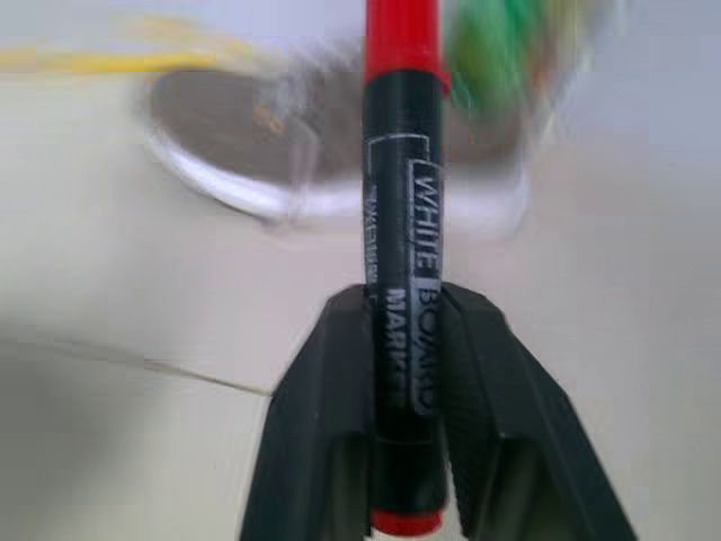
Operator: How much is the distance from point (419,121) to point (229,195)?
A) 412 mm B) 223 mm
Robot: B
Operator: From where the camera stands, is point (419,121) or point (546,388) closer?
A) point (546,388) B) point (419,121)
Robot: A
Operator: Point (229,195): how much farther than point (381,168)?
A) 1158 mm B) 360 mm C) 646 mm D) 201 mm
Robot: D
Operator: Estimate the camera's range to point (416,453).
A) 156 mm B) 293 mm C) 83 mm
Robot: C
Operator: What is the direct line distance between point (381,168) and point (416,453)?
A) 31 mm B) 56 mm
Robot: B
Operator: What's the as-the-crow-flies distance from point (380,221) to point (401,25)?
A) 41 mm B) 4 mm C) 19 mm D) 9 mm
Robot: A
